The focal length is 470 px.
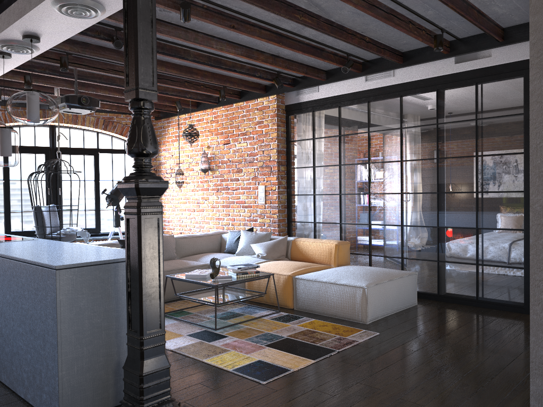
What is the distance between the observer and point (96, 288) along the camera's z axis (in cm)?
255

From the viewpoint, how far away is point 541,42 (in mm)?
1063

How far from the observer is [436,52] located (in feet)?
16.0

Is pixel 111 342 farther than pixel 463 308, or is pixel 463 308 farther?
pixel 463 308

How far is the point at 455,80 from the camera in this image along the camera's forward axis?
4.96 metres

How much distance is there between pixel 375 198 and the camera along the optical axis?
18.6 feet

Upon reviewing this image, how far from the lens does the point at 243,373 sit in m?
3.10

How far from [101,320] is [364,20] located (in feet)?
10.8

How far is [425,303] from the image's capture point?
504 cm

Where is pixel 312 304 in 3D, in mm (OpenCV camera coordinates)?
(409, 975, 4679)

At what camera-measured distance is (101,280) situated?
257 centimetres

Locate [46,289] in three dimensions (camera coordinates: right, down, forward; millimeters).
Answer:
(-1181, 437, 2473)

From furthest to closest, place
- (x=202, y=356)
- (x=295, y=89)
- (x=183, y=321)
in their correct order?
(x=295, y=89) > (x=183, y=321) > (x=202, y=356)

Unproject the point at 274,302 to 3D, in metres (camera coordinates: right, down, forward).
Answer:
(0.04, 1.02, 5.01)

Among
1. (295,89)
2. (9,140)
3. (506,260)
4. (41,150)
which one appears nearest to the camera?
(9,140)

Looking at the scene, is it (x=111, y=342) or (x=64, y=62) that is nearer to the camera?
(x=111, y=342)

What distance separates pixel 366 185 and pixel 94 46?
339 cm

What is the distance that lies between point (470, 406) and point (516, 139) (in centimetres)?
295

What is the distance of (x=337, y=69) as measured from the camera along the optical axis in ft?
18.7

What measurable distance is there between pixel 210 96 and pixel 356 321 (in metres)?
4.25

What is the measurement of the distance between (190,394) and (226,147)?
190 inches

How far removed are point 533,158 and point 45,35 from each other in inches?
140

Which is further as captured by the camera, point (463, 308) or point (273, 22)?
point (463, 308)
